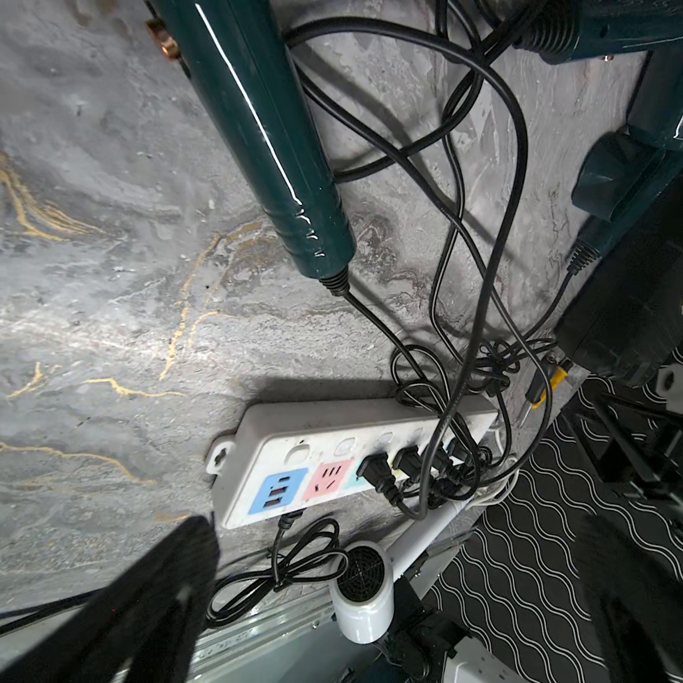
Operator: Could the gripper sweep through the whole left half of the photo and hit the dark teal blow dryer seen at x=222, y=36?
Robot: yes
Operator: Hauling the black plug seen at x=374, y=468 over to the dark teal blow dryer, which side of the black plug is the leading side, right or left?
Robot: left
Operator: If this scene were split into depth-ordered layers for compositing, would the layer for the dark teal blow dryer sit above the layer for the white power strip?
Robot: yes
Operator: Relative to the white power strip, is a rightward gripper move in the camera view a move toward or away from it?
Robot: away from
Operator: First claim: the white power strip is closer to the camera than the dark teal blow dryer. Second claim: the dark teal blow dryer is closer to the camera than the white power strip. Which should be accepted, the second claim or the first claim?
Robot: the second claim
